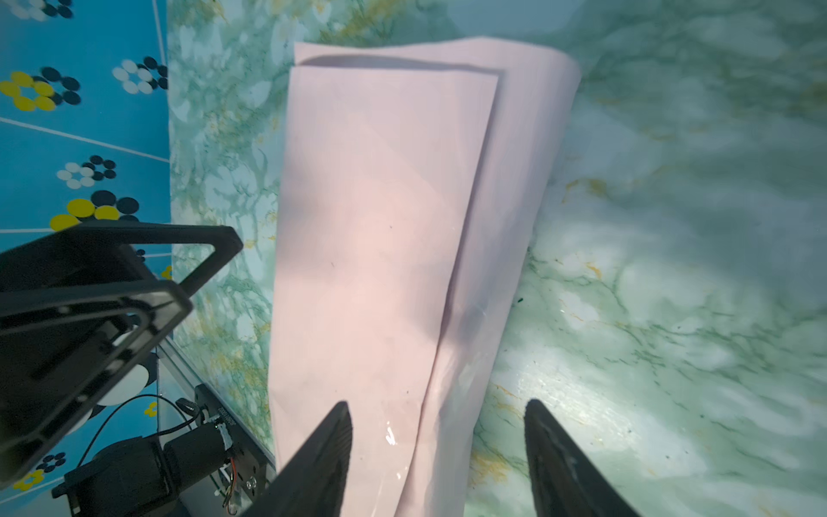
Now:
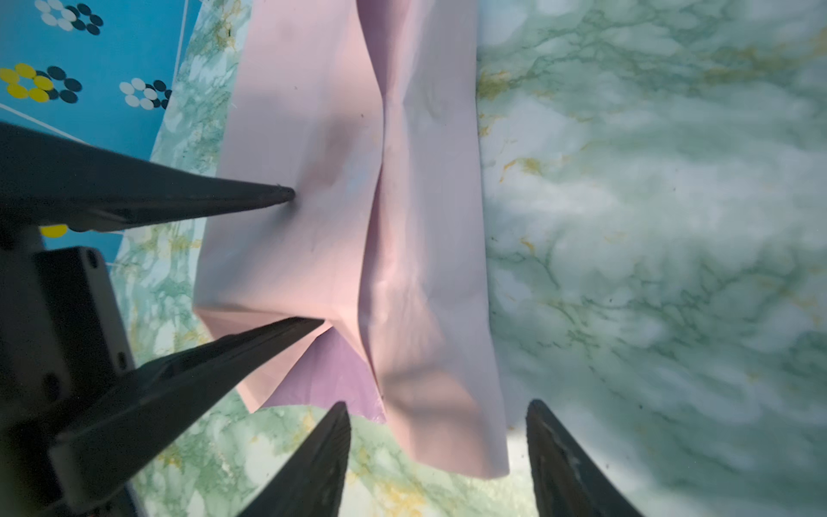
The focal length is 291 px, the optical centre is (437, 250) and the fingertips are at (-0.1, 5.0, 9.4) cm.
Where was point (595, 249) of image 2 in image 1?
[664, 279]
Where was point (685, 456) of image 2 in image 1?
[738, 455]
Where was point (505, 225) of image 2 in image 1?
[569, 248]
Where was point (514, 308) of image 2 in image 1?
[581, 327]
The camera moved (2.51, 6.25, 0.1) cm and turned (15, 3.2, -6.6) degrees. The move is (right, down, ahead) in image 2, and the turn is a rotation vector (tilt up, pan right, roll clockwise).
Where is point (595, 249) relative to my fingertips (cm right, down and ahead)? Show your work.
In image 1: (664, 279)
Lens distortion: small
Corrected for the turn = (664, 279) rotated by (-15, -3.2, 6.6) degrees = (645, 383)
Parallax in y = 383 - 249 = 134 px
Pixels from centre = 383 - 250 = 133 px
Depth = (focal length · move down - pixels from centre · move ahead) / parallax = (291 · 6.25 - 133 · 0.1) / 134 = (1818.75 - 13.3) / 134 = 1805.45 / 134 = 13.5 cm
Right of the camera = (x - centre x) · depth / focal length = (595 - 437) · 13.5 / 291 = 7.3 cm
Down from the camera = (y - centre y) · depth / focal length = (249 - 250) · 13.5 / 291 = 0.0 cm
From the fingertips = (right, down, depth) - fingertips = (7.3, 0.0, 13.5) - (-0.1, 5.0, 9.4) = (7.4, -5.0, 4.1) cm
Between the fingers? no
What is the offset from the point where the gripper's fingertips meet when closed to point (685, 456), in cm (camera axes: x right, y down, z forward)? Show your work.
In image 1: (738, 455)
Lens distortion: small
Corrected for the turn = (738, 455) rotated by (-15, -3.2, 6.6) degrees = (749, 624)
Parallax in y = 624 - 456 = 168 px
Pixels from centre = 624 - 250 = 374 px
Depth = (focal length · move down - pixels from centre · move ahead) / parallax = (291 · 6.25 - 374 · 0.1) / 168 = (1818.75 - 37.4) / 168 = 1781.35 / 168 = 10.6 cm
Right of the camera ≈ 9.1 cm
Down from the camera ≈ 7.1 cm
From the fingertips = (right, down, depth) - fingertips = (9.1, 7.1, 10.6) - (-0.1, 5.0, 9.4) = (9.2, 2.1, 1.2) cm
Between the fingers? no
